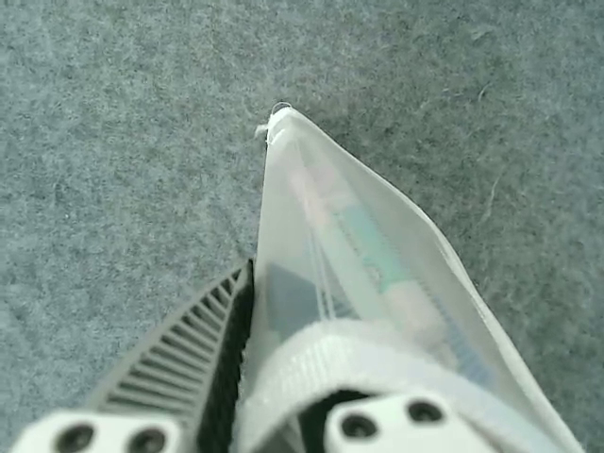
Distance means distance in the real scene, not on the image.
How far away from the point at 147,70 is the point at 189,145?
0.048 m

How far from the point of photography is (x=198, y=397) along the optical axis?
0.279 feet

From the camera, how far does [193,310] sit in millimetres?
114

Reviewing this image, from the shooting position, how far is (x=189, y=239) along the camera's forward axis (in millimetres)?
261

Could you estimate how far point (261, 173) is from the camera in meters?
0.263

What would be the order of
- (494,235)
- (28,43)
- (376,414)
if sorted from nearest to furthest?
(376,414) < (28,43) < (494,235)

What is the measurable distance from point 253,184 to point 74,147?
10.4cm

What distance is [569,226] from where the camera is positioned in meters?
0.298

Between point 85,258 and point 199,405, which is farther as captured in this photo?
point 85,258

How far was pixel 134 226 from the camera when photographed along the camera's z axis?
25.5 centimetres

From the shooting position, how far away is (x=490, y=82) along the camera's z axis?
0.915ft

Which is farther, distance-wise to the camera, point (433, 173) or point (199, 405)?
point (433, 173)

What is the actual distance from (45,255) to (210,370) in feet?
0.669

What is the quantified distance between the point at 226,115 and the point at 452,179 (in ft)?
0.497

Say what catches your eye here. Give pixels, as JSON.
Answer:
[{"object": "pouch", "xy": [354, 255]}]

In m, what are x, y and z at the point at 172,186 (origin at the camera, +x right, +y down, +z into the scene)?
(-0.077, -0.024, 0.256)

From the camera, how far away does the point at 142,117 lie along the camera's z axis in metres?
0.250

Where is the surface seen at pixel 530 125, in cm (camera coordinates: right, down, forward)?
(15.4, -6.8, 28.6)
